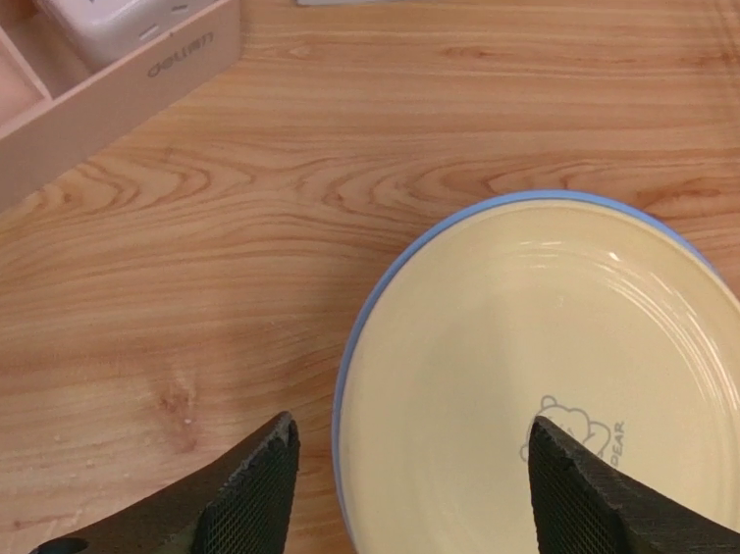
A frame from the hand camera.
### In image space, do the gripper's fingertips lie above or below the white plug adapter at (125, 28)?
The gripper's fingertips appear below the white plug adapter at (125, 28) in the picture.

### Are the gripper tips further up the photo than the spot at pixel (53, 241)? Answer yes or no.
No.

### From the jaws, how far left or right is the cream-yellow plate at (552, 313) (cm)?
5.9 centimetres right or so.

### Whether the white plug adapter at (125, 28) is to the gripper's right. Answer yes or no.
No

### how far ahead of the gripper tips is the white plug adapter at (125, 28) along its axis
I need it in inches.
5.7 inches along the approach axis.

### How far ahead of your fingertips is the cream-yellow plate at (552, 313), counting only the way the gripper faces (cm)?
Approx. 10.8 centimetres.

